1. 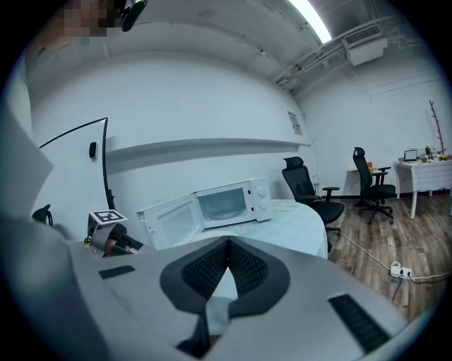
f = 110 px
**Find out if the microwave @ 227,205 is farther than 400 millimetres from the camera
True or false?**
true

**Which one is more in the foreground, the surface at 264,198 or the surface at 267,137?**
the surface at 264,198

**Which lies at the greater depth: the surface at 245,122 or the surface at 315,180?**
the surface at 315,180

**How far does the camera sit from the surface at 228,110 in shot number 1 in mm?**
1134 millimetres

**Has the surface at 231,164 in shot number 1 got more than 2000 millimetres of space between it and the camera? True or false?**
false

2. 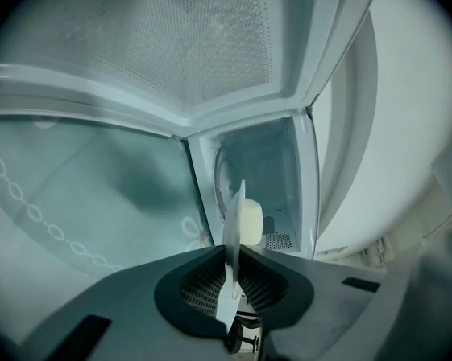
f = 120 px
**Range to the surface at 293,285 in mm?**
39 millimetres

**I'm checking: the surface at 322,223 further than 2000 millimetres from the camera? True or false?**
false

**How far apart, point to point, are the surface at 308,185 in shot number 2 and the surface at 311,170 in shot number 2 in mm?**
28 millimetres

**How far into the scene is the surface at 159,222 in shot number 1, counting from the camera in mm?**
324 millimetres

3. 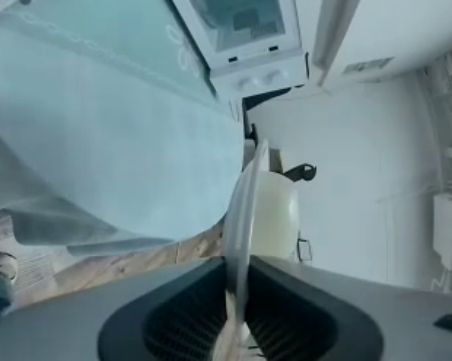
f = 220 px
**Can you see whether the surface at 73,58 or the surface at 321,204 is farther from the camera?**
the surface at 321,204

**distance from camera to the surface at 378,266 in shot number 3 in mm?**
2730 millimetres

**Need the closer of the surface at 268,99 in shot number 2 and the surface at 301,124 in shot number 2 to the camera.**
the surface at 268,99 in shot number 2

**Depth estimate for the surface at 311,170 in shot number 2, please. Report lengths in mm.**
182 millimetres

